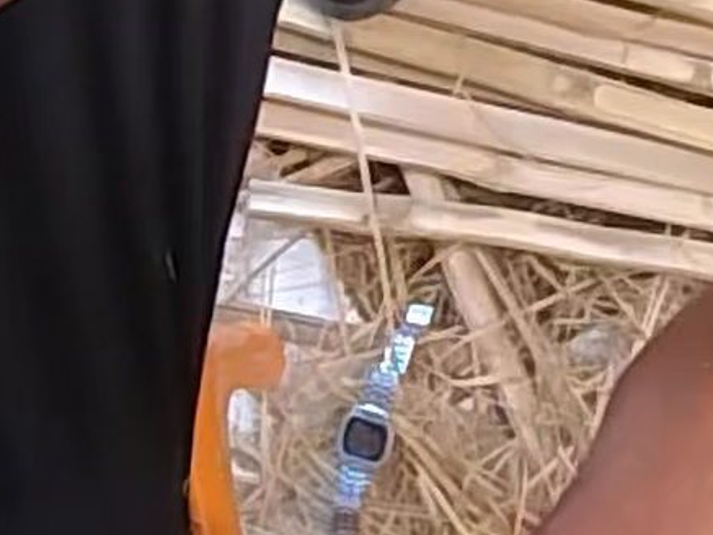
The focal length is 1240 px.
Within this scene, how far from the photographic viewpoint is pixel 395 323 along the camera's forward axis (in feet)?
2.556

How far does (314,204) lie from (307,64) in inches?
3.60

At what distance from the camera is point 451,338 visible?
2.544 ft

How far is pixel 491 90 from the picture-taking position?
0.787 metres

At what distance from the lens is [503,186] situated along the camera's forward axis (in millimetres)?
784

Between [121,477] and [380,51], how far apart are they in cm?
45.5

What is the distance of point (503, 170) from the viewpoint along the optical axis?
785 millimetres

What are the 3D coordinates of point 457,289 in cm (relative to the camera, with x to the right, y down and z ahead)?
(6.4, 1.4, 78.1)

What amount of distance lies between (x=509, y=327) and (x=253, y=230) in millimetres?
177

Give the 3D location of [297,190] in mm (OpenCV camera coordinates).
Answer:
(-38, -50, 798)

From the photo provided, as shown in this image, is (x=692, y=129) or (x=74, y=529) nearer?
(x=74, y=529)

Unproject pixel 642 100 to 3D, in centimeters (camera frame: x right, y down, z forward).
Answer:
(18.1, -10.6, 77.7)

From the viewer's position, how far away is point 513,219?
773 mm

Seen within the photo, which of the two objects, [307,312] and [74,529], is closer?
[74,529]

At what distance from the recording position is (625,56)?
79.4 cm

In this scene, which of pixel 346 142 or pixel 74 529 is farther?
pixel 346 142

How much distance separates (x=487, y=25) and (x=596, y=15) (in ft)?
0.234

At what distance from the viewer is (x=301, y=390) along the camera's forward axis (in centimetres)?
78.7

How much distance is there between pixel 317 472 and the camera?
0.765 meters

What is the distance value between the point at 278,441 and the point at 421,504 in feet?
0.328

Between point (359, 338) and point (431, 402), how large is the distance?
65 millimetres
